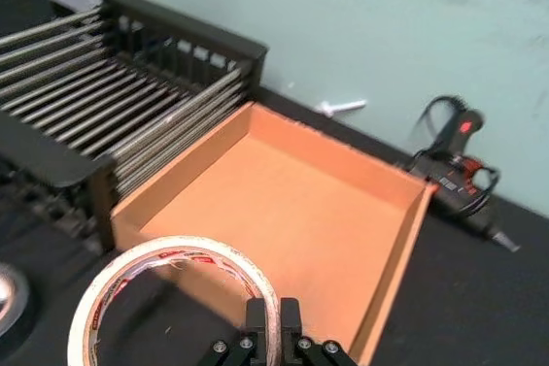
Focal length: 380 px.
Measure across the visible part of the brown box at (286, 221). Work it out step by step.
Actual size: about 20.1 cm
Edge pixels: (169, 164), (401, 278)
Size in pixels = sqrt((401 - 169)^2 + (278 - 164)^2) = 258 px
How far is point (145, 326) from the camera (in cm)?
26.0
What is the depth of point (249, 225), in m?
0.34
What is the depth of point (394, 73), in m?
0.42
